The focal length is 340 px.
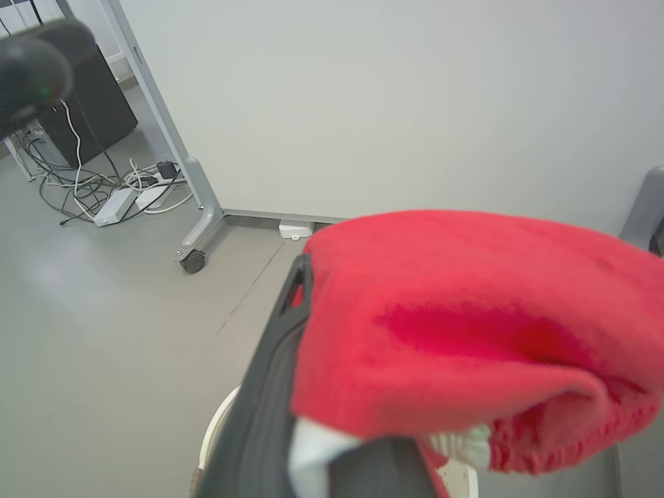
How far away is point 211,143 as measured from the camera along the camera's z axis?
31.69 inches

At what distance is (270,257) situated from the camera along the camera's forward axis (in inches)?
34.67

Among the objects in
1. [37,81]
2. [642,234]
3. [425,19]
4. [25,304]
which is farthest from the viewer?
[25,304]

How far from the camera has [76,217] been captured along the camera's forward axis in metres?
1.25

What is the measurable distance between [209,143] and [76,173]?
4.073ft

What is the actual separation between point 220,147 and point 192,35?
242 millimetres

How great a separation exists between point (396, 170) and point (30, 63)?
0.66 meters

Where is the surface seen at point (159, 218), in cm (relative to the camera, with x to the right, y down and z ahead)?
(-59.7, -10.6, 113.6)

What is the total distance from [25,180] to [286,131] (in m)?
1.82

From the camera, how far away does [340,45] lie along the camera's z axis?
561 mm

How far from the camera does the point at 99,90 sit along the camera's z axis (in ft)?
5.72

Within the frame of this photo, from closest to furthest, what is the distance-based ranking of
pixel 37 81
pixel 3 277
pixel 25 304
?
1. pixel 37 81
2. pixel 25 304
3. pixel 3 277

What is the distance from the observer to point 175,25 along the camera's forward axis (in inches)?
24.67

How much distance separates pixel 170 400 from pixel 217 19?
2.355ft

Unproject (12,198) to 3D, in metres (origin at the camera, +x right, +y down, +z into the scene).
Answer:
(-1.552, -0.247, 1.526)

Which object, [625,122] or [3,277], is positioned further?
[3,277]

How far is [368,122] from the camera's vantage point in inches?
25.15

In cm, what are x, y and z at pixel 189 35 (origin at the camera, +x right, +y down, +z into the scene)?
(-27.7, -41.6, 63.2)

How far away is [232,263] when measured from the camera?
0.89 m

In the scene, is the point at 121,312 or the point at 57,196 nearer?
the point at 121,312

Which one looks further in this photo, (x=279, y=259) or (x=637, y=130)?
(x=279, y=259)

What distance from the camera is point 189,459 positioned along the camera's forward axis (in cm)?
54.5

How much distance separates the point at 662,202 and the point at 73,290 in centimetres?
136.4
